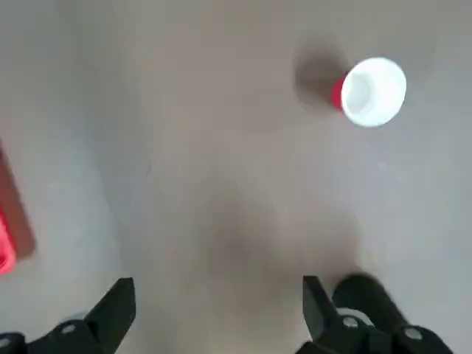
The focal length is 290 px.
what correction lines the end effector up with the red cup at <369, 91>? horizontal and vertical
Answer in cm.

19.6 centimetres to the right; 14.8 centimetres up

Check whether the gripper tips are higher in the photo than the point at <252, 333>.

yes

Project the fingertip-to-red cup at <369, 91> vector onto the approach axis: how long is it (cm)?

27.0 centimetres

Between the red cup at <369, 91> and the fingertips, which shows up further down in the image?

the fingertips

